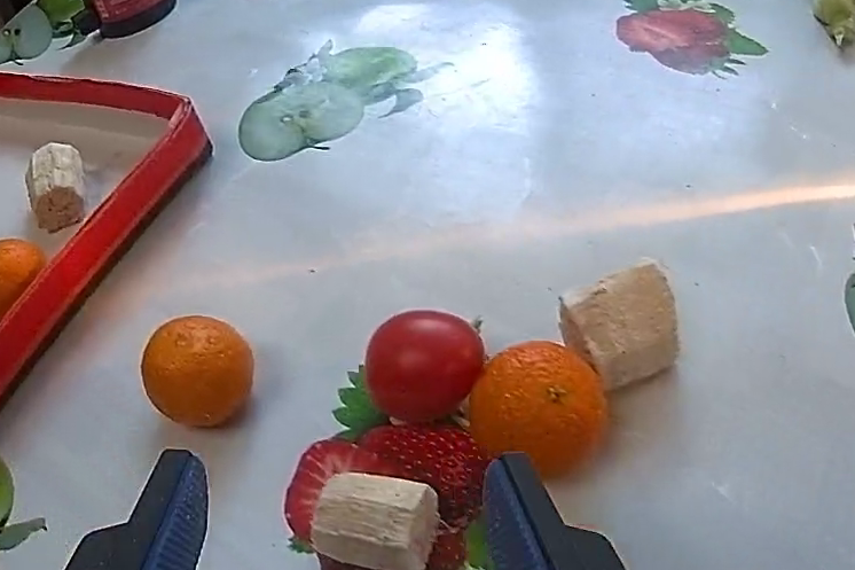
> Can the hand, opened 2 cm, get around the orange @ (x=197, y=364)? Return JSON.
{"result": false}
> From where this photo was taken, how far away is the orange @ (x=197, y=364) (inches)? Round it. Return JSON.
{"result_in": 8}
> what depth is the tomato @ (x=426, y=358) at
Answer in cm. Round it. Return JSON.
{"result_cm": 19}
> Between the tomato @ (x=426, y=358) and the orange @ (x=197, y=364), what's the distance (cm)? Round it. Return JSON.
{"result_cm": 7}
